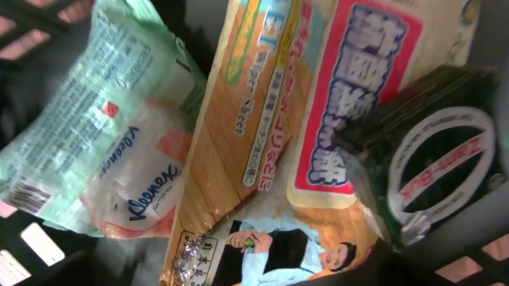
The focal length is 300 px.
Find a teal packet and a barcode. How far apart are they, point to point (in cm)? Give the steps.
Teal packet: at (135, 71), depth ~ 11.8 cm
Barcode: at (25, 197), depth ~ 12.7 cm
Difference across the image ~ 7.2 cm
Depth difference = 12.7 - 11.8 = 0.9 cm
Straight-line distance = sqrt(difference across the image**2 + depth difference**2) = sqrt(7.2**2 + 0.9**2) = 7.3 cm
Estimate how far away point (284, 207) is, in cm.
12.5
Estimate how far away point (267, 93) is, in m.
0.108
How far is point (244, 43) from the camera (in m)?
0.103
